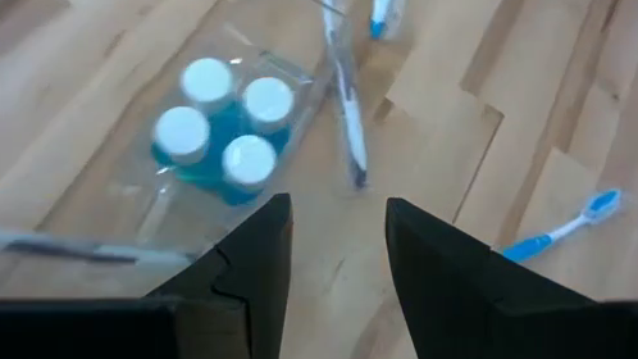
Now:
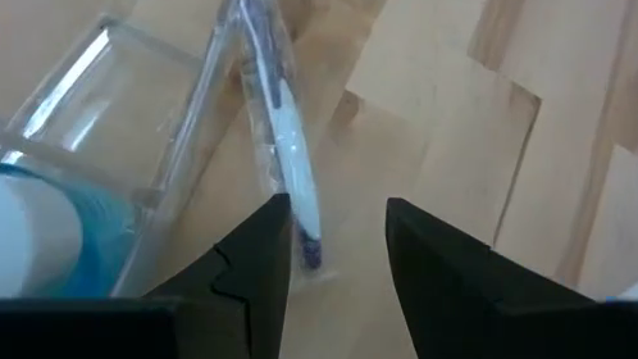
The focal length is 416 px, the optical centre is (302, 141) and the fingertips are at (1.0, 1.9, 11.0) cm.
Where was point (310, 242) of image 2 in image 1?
[360, 171]
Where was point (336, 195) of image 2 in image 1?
[375, 153]
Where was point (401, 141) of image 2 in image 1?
[414, 130]
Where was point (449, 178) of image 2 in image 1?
[439, 161]
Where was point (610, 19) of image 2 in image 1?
[555, 71]
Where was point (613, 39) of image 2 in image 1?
[556, 83]
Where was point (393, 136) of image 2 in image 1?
[410, 126]
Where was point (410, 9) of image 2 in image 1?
[425, 57]
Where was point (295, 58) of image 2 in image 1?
[359, 77]
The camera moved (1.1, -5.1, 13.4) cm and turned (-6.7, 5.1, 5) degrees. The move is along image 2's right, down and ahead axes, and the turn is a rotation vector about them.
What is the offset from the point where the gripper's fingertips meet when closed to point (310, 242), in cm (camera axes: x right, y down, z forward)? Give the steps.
Match in image 1: (360, 171)
Lens distortion: small
With the camera's turn undone = (360, 171) rotated by (6.7, -5.1, -5) degrees = (323, 119)
Shift in y = 119 − 242 = -123 px
Pixels from centre = 119 − 141 = -22 px
Depth = (focal length × move down − pixels from centre × move ahead) / shift = (416 × (-5.1) − (-22) × 13.4) / (-123) = (-2121.6 − (-294.8)) / (-123) = -1826.8 / (-123) = 14.9 cm
Right of the camera = (x − centre x) × depth / focal length = (310 − 302) × 14.9 / 416 = 0.3 cm
Down from the camera = (y − centre y) × depth / focal length = (242 − 141) × 14.9 / 416 = 3.6 cm
From the fingertips = (right, down, depth) − fingertips = (0.3, 3.6, 14.9) − (1.0, 1.9, 11.0) = (-0.7, 1.7, 3.9) cm
Would closing now pinch that exact spot? no
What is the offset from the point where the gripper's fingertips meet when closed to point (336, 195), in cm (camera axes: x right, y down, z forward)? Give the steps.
Match in image 1: (375, 153)
Lens distortion: small
With the camera's turn undone = (375, 153) rotated by (6.7, -5.1, -5) degrees = (336, 100)
Shift in y = 100 − 195 = -95 px
Pixels from centre = 100 − 141 = -41 px
Depth = (focal length × move down − pixels from centre × move ahead) / shift = (416 × (-5.1) − (-41) × 13.4) / (-95) = (-2121.6 − (-549.4)) / (-95) = -1572.2 / (-95) = 16.5 cm
Right of the camera = (x − centre x) × depth / focal length = (336 − 302) × 16.5 / 416 = 1.3 cm
Down from the camera = (y − centre y) × depth / focal length = (195 − 141) × 16.5 / 416 = 2.1 cm
From the fingertips = (right, down, depth) − fingertips = (1.3, 2.1, 16.5) − (1.0, 1.9, 11.0) = (0.3, 0.2, 5.5) cm
Would closing now pinch that exact spot? no
